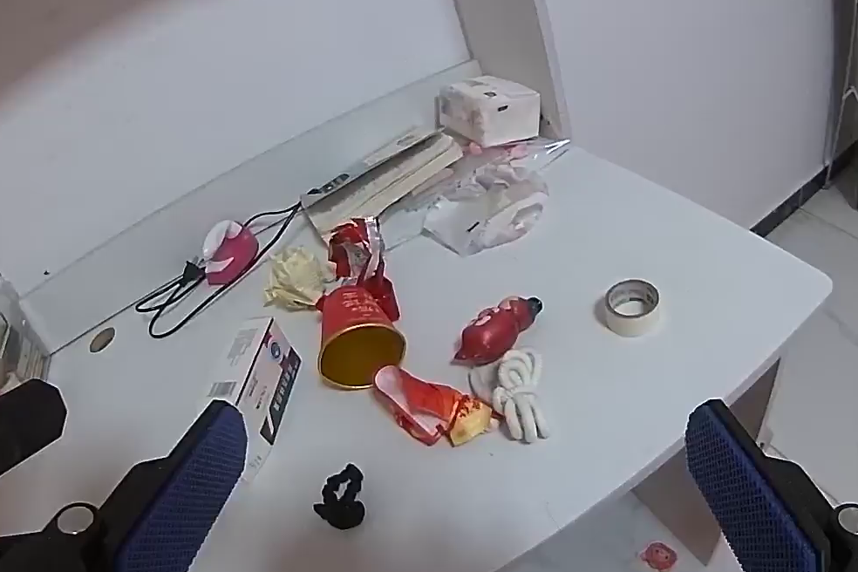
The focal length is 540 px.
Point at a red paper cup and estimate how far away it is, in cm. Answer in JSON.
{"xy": [363, 339], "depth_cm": 44.3}
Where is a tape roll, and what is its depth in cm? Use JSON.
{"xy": [634, 303], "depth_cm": 43.8}
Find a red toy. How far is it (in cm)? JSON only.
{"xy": [498, 327], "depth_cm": 42.2}
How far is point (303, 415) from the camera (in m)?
0.439
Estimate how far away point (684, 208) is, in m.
0.521
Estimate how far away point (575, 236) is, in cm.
53.7
